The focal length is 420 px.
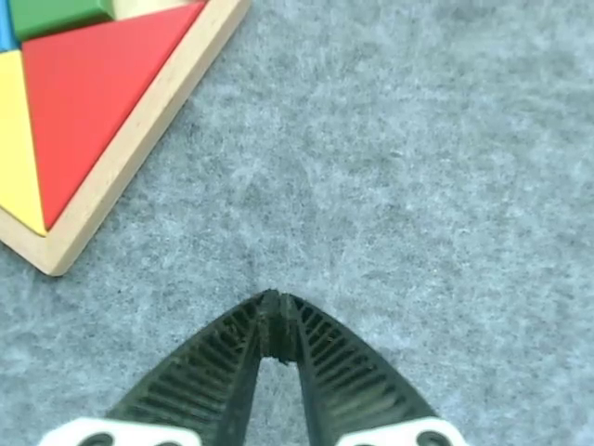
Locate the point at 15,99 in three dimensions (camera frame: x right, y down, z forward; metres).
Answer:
(-0.103, -0.044, 0.148)

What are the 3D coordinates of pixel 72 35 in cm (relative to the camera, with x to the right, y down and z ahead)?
(-8.3, -6.6, 14.8)

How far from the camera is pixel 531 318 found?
137 millimetres

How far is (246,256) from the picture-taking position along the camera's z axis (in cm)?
14.6

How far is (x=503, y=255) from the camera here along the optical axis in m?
0.14

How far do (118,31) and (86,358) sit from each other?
4.52 inches

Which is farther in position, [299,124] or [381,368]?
[299,124]

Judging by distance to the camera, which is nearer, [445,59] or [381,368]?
[381,368]

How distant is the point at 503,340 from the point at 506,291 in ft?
0.05

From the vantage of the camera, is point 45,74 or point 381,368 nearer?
point 381,368

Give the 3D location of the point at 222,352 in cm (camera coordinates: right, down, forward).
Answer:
(-2.0, 3.1, 10.0)

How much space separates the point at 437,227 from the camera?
0.14 m

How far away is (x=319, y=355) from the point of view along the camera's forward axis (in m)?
0.10

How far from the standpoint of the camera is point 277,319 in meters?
0.12

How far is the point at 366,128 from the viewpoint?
146mm

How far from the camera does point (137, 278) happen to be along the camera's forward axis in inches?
5.85

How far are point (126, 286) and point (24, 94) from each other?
77mm

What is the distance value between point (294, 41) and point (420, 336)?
0.11 m

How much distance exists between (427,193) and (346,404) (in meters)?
0.08

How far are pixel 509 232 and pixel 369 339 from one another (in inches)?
2.29

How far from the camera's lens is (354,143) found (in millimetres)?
146
